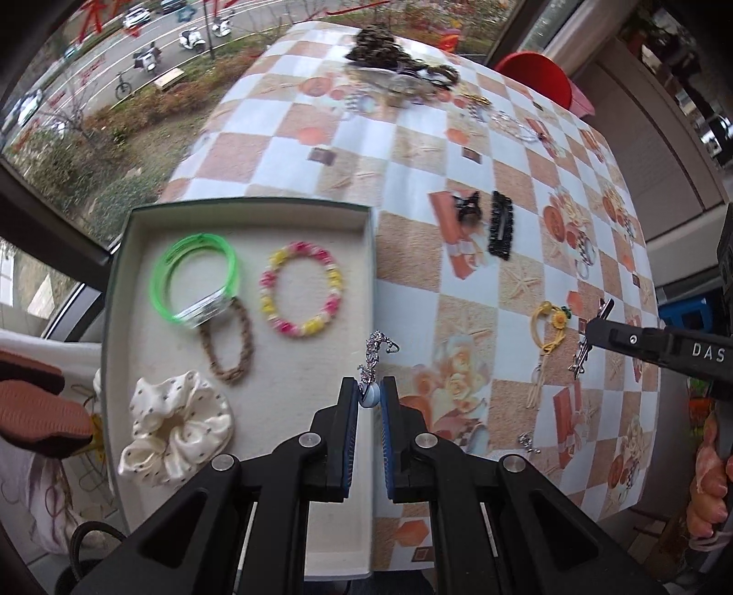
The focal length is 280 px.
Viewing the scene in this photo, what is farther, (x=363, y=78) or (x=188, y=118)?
(x=188, y=118)

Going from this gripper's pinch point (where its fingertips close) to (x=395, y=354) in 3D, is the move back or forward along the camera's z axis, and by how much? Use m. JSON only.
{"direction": "forward", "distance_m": 0.094}

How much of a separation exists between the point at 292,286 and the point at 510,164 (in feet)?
1.028

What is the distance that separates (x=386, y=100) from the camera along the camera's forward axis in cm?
28.4

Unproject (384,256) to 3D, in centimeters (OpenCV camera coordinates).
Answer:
(1.3, -4.8, 24.0)

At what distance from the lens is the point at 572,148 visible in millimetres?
358

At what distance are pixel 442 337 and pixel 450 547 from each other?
0.667 ft

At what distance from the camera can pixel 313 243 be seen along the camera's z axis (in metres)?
0.226

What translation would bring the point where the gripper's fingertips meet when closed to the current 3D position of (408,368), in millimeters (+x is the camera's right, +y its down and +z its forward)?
(31, 10, 94)

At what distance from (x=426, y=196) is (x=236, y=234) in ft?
0.600

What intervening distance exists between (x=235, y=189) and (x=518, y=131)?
407mm

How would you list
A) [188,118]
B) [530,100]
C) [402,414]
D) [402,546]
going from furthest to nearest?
[188,118]
[530,100]
[402,546]
[402,414]

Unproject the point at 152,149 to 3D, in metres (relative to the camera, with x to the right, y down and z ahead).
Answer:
(-1.265, -0.952, 1.071)

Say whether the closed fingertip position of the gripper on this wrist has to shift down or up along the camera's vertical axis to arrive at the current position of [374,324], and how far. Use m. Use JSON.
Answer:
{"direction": "up", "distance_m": 0.025}

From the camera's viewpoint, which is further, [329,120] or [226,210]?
[329,120]

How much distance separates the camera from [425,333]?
232 millimetres

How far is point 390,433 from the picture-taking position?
0.260ft

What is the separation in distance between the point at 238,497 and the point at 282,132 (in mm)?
312

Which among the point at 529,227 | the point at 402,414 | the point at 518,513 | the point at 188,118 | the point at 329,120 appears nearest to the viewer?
the point at 518,513

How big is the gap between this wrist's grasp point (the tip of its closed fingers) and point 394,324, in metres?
0.104

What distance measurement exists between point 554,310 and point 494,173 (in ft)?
0.583

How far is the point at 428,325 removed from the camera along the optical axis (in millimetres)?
234

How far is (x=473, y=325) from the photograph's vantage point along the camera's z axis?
0.795 ft

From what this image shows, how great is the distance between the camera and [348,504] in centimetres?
18.8

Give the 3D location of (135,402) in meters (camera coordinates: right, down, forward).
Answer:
(-0.160, 0.062, 0.137)

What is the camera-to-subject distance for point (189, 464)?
0.152m
